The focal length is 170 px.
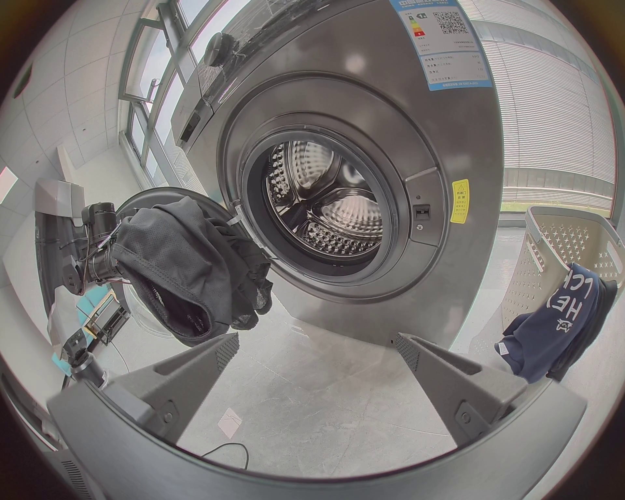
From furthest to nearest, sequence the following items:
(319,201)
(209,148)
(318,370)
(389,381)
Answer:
(319,201) > (318,370) > (389,381) > (209,148)

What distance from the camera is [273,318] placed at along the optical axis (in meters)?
0.749

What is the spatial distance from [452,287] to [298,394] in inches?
20.90

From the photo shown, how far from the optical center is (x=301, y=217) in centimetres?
62.2

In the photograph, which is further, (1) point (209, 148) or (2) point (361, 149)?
(1) point (209, 148)

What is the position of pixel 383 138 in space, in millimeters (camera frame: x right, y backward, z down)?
(80, -160, -124)

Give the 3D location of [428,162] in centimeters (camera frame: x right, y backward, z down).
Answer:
(12.5, -14.8, -9.3)

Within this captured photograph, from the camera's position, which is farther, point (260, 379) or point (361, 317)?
point (260, 379)

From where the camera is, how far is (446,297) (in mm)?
238

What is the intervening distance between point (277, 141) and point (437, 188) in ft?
0.723

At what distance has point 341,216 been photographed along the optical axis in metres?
0.601

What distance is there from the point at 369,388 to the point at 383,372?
6.2 centimetres

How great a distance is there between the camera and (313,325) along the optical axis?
643 millimetres

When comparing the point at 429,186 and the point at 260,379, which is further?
the point at 260,379

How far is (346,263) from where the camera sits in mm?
402

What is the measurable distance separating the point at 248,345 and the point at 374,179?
0.783 metres

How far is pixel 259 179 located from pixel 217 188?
119 mm

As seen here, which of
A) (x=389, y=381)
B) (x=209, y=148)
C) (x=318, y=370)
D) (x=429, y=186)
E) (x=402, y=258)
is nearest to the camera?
(x=429, y=186)

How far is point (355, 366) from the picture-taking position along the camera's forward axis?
0.458 m

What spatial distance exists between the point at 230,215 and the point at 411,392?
0.668m

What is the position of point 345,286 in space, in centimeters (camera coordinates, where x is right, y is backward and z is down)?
(7.3, -37.0, 8.3)

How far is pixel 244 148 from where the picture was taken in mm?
260

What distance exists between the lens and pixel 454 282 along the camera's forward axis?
8.38 inches
